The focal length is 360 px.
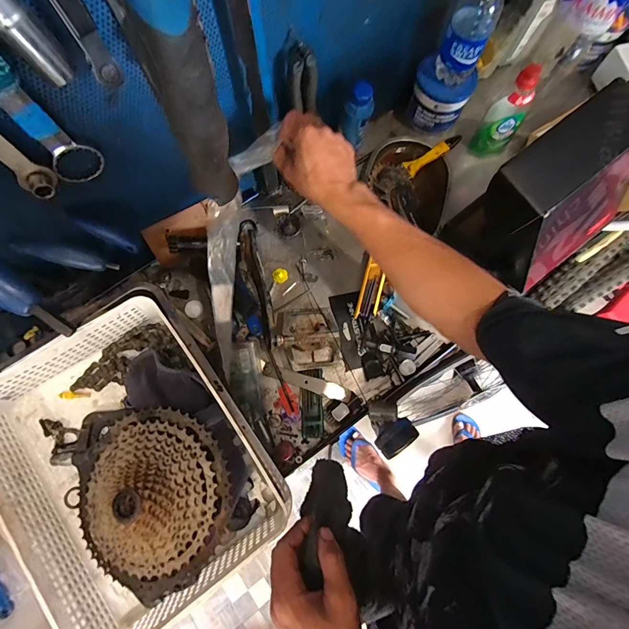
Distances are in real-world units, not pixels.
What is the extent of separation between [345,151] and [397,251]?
0.155 meters

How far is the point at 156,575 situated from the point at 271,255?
0.470 meters

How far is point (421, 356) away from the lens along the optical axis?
0.577 metres

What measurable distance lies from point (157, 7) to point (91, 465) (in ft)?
1.587

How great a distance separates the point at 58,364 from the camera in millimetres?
463

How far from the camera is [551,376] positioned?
0.933ft

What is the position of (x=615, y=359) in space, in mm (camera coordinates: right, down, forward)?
(209, 31, 252)

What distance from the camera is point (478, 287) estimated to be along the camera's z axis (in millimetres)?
398

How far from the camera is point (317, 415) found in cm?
55.4

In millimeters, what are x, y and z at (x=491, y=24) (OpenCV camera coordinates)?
(259, -423, 531)

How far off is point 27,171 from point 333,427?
493 millimetres

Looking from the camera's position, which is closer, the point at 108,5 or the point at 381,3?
the point at 108,5

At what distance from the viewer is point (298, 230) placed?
640 millimetres

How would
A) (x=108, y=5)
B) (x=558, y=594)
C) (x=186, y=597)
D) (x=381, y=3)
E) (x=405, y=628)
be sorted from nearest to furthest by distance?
(x=558, y=594), (x=108, y=5), (x=405, y=628), (x=186, y=597), (x=381, y=3)

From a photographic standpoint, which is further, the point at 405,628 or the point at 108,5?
the point at 405,628

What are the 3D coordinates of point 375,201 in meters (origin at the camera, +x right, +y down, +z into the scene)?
(0.076, -0.141, 0.453)

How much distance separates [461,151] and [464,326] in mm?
472

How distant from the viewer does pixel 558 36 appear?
648 millimetres

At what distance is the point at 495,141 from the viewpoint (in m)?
0.676

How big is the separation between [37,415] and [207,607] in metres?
1.129

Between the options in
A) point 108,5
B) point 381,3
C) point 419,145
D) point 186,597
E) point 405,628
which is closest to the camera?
point 108,5

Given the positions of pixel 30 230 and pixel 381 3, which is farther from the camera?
pixel 381 3

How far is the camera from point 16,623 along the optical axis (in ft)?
1.668
